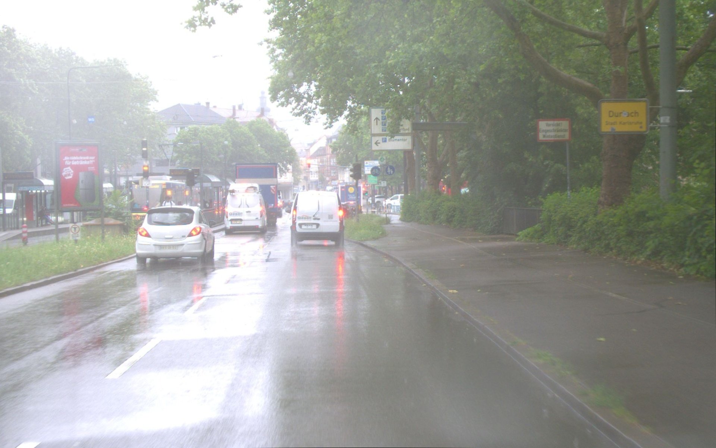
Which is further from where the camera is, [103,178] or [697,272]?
[103,178]

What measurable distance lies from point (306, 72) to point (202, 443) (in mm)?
69253

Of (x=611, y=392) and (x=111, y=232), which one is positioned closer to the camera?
(x=611, y=392)

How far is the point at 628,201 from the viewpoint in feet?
100

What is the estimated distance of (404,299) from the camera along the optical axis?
56769mm

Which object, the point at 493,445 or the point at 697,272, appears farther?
the point at 697,272

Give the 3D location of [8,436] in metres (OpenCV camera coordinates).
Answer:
(-2.28, 1.42, 8.40)

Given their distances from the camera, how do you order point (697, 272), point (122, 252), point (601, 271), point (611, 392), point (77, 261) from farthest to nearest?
point (122, 252) → point (77, 261) → point (601, 271) → point (697, 272) → point (611, 392)

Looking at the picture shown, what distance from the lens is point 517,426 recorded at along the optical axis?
28.7 feet

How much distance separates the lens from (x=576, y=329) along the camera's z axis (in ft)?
45.3

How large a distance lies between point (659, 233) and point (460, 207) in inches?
1399

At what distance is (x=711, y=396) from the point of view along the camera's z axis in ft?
30.2

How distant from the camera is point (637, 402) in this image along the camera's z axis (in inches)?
352

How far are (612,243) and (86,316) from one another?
15.0m

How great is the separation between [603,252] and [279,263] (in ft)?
163

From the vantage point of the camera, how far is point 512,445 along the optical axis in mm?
8171

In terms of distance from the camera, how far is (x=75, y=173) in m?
35.6

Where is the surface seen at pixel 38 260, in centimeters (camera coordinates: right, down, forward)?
(-655, 83, 2640)

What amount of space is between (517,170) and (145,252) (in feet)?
57.7

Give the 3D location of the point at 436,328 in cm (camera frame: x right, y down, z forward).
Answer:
(359, 481, 5669)

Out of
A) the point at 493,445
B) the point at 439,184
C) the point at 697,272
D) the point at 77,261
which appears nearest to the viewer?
the point at 493,445

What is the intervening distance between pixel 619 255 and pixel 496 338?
585 inches

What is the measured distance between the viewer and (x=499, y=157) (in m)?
44.6
